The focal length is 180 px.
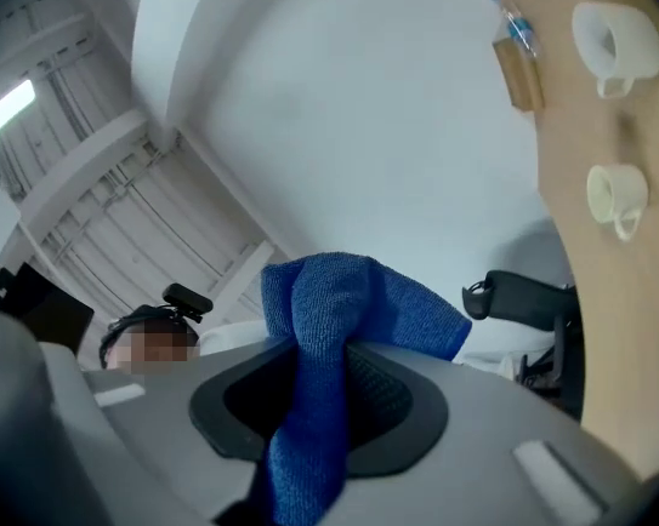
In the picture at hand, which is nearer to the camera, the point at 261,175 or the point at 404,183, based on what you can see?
the point at 404,183

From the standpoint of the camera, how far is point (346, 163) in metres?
0.87

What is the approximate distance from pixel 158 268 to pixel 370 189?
1.87 meters

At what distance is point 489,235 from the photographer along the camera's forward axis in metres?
0.80

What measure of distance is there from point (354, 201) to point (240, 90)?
93.1 cm

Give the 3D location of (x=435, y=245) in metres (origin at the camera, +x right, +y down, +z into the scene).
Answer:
(0.648, -0.102, 1.035)

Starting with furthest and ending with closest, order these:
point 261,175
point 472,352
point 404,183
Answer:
point 472,352 → point 261,175 → point 404,183

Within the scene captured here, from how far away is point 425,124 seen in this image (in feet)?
1.86

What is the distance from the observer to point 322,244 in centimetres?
154.5

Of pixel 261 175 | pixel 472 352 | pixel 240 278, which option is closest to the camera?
pixel 261 175

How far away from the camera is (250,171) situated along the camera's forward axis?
120.9 centimetres

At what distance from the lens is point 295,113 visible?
74.0cm

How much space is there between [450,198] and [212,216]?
1976 millimetres

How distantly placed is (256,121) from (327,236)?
3.089ft

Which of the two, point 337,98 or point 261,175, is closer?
point 337,98

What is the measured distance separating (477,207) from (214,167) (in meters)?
1.79

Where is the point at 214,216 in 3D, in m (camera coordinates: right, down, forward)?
(-1.170, -0.463, 1.638)

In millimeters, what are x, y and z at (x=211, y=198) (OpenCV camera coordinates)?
(-1171, -635, 1567)

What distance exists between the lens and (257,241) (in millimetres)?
1847

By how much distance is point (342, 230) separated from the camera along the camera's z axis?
1.30 meters

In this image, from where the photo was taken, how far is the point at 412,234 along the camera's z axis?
1.06 meters

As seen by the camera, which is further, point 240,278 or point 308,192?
point 240,278

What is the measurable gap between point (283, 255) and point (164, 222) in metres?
1.19
